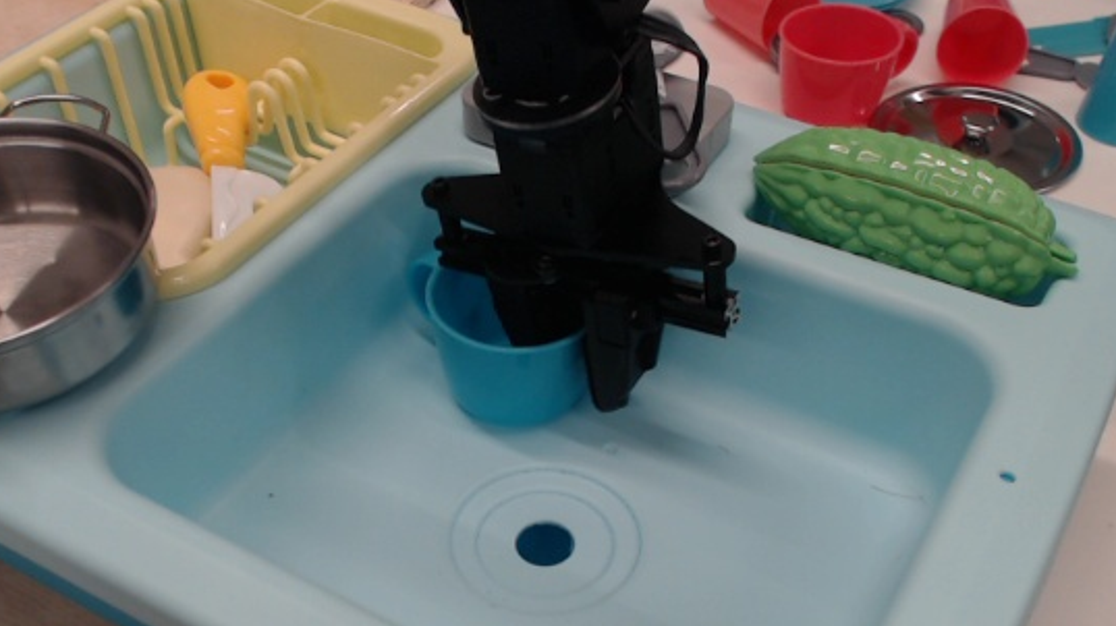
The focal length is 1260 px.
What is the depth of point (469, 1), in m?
0.32
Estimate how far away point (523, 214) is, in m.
0.36
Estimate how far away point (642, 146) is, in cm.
36.7
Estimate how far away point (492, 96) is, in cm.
33.4
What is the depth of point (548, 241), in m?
0.36
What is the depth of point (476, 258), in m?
0.40
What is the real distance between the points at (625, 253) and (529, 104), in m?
0.05
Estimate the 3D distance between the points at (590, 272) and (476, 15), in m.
0.09
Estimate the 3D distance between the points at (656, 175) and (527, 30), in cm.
7.7
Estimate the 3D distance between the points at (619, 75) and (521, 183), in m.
0.04
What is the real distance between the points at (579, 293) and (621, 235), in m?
0.03
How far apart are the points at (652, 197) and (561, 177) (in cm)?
3.8
